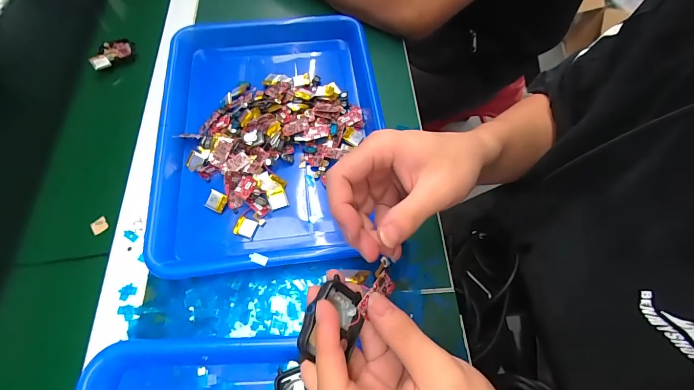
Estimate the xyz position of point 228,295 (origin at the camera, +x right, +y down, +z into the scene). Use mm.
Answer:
(-113, 96, 320)

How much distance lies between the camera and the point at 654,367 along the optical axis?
224 mm

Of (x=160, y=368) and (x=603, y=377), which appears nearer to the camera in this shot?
(x=603, y=377)

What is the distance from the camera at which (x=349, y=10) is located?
1.553 feet

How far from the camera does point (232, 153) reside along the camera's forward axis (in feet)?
1.198

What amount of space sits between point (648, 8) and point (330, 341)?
0.335 m

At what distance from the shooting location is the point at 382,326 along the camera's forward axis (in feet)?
0.628

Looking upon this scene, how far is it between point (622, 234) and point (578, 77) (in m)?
0.146

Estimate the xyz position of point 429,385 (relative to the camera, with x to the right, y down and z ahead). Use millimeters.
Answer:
(44, 101, 176)

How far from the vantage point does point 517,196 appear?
1.198 feet

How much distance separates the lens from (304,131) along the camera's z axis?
37.9 cm

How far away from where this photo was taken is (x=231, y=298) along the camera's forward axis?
0.318 metres

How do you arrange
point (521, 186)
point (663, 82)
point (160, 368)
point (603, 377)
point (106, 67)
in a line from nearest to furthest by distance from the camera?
point (663, 82) → point (603, 377) → point (160, 368) → point (521, 186) → point (106, 67)

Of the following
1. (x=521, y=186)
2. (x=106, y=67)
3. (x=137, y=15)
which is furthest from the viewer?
(x=137, y=15)

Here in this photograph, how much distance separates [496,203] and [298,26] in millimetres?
344

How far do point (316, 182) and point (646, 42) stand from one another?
0.297 meters

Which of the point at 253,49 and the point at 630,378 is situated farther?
the point at 253,49

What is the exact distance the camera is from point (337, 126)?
38.7 centimetres

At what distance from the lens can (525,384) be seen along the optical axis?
0.308 metres

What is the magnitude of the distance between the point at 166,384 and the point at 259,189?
0.190 m

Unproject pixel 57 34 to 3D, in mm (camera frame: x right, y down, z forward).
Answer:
(-957, -531, 1104)

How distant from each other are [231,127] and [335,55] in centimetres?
19.4

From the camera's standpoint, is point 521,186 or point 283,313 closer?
point 283,313
